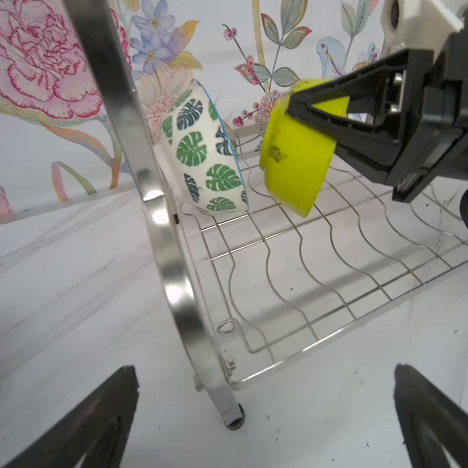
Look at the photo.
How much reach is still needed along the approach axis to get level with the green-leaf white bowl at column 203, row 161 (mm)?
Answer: 150mm.
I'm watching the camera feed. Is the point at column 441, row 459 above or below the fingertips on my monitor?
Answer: Below.
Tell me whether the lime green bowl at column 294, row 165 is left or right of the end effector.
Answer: Right.
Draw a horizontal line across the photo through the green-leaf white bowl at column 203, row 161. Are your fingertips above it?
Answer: No.
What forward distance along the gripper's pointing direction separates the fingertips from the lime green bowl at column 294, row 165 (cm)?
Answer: 13.7cm.
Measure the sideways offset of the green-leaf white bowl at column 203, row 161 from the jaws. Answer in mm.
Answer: Left: 46mm.
